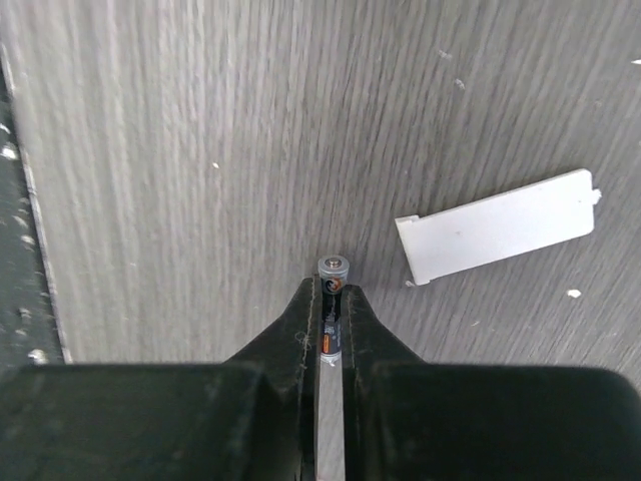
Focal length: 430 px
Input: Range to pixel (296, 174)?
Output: 136mm
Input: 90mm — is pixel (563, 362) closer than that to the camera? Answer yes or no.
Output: No
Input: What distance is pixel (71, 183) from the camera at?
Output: 139mm
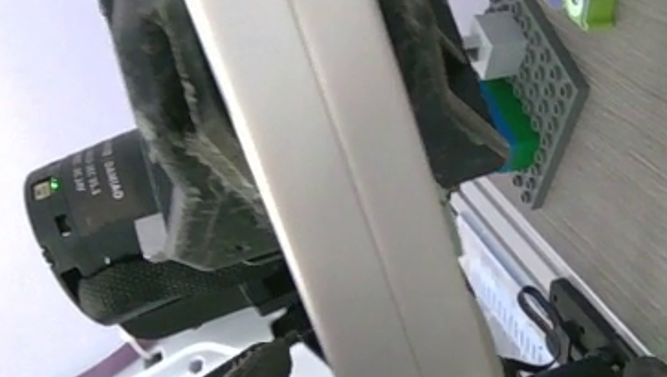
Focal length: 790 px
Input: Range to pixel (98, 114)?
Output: 645mm
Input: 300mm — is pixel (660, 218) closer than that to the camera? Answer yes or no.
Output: No
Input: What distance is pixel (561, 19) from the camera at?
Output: 508mm
